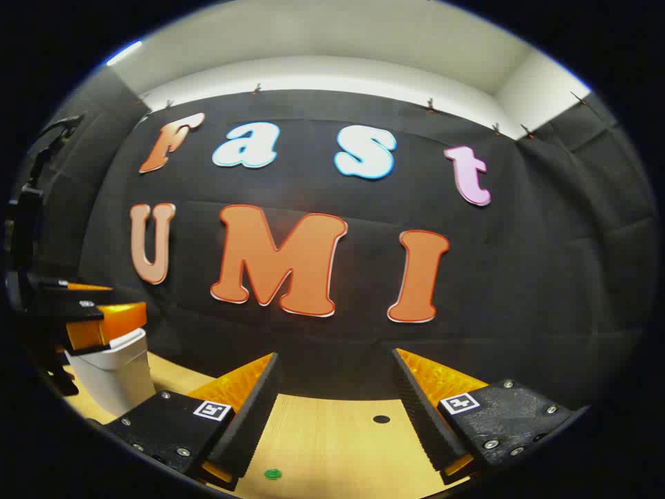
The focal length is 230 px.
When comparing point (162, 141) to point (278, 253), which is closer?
point (278, 253)

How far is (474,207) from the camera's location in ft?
2.108

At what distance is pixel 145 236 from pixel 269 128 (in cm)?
63.1

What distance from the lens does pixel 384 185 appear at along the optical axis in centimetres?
63.2

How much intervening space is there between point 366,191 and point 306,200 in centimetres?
17.7

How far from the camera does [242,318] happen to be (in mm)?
565

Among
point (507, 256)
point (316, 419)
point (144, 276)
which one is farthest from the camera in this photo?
point (507, 256)

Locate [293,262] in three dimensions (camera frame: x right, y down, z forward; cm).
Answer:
(-10.2, 3.8, 57.1)

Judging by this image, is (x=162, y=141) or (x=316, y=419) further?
(x=162, y=141)

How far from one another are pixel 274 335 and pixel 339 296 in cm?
22.3

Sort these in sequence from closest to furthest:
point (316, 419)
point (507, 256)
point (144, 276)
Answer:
point (316, 419) < point (144, 276) < point (507, 256)

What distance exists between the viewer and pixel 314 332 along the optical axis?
56.7 cm

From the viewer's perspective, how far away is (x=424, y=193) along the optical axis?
0.639m

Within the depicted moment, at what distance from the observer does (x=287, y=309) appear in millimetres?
564

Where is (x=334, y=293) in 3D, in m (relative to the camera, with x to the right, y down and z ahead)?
(0.005, 0.131, 0.572)

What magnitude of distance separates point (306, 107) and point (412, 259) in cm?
76.6

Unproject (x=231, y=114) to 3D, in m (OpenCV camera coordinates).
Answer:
(-0.404, -0.629, 0.679)

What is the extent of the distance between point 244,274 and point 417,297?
1.599 ft

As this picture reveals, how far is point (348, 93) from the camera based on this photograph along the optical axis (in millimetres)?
762

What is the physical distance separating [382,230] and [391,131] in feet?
1.571

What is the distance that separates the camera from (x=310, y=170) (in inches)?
25.04

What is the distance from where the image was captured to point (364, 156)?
2.187ft
